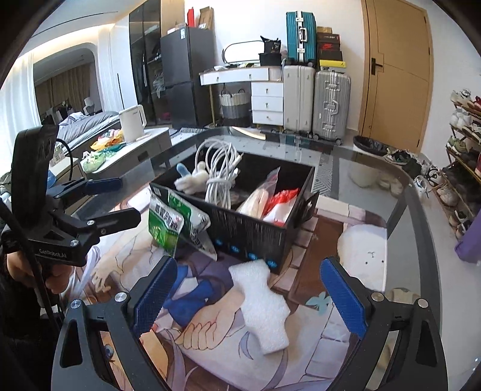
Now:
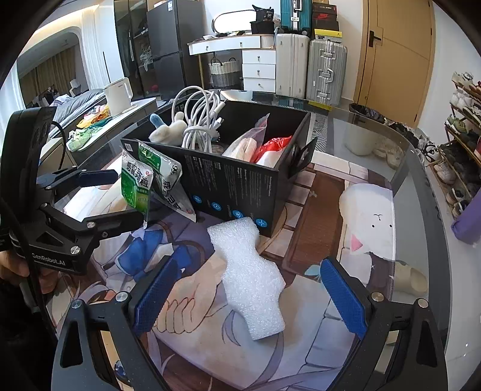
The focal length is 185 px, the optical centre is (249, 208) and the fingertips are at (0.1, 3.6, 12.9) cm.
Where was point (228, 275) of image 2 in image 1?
[246, 304]
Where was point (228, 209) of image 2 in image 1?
[245, 252]
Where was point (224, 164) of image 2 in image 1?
[245, 219]
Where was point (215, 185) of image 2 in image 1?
[236, 234]
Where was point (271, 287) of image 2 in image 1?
[279, 313]
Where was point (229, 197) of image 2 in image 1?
[247, 243]
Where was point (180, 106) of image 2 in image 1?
[201, 154]
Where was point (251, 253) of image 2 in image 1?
[263, 287]
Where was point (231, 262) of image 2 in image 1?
[248, 294]
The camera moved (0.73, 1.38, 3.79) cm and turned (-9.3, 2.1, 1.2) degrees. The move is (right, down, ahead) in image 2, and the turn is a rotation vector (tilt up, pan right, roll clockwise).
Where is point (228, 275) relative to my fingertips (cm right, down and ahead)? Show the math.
Same point in image 1: (246, 304)
Lens distortion: noticeable, but triangulation still works here
Corrected for the turn = (246, 304) rotated by (9.3, -2.1, -1.2) degrees = (241, 269)
Disparity in x = 241 - 228 = 13 px
Pixels from centre = 241 - 249 = -8 px
Depth = (focal length * move right - pixels from centre * move ahead) / disparity = (185 * 0.73 - (-8) * 3.79) / 13 = (135.05 - (-30.32)) / 13 = 165.37 / 13 = 12.7 cm
Right of the camera ~ -1.5 cm
Down from the camera ~ 4.9 cm
Offset = (right, down, depth) - fingertips = (-1.5, 4.9, 12.7) - (0.1, 3.6, 12.9) = (-1.6, 1.3, -0.2) cm
Would closing now pinch that exact spot? maybe
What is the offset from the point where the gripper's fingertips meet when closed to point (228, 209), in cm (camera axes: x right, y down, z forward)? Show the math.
Same point in image 1: (245, 252)
Lens distortion: too large to triangulate
Estimated depth ~ 15.8 cm
Right of the camera = (x - centre x) * depth / focal length = (228 - 249) * 15.8 / 185 = -1.8 cm
Down from the camera = (y - centre y) * depth / focal length = (209 - 208) * 15.8 / 185 = 0.1 cm
Offset = (right, down, depth) - fingertips = (-1.8, 0.1, 15.8) - (0.1, 3.6, 12.9) = (-1.9, -3.5, 2.9) cm
Would closing now pinch that exact spot? no
